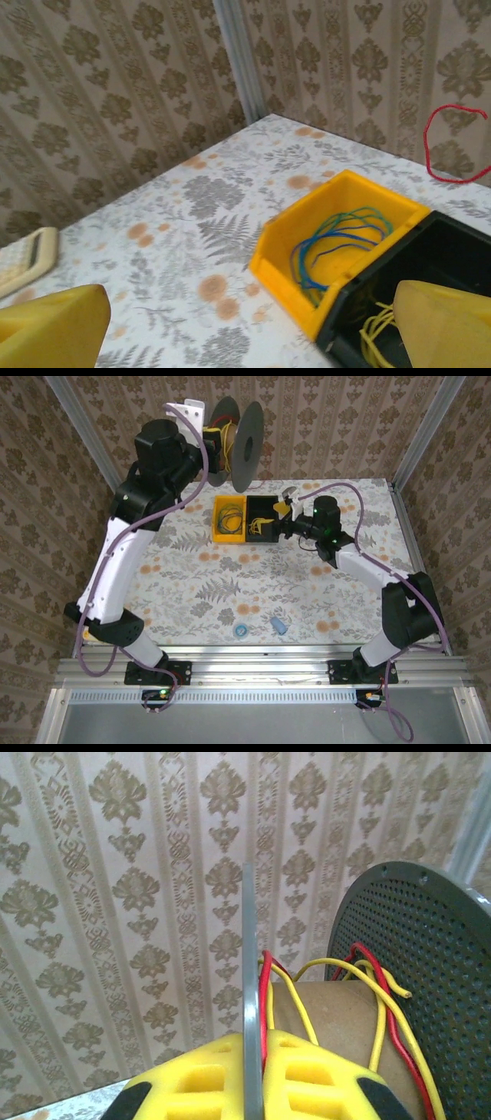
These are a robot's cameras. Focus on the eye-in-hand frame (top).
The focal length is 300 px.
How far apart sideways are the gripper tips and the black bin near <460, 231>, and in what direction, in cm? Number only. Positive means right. +20.8
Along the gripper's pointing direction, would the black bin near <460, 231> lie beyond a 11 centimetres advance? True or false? True
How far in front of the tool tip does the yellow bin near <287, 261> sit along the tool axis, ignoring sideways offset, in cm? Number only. 24.2
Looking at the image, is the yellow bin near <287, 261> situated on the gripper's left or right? right
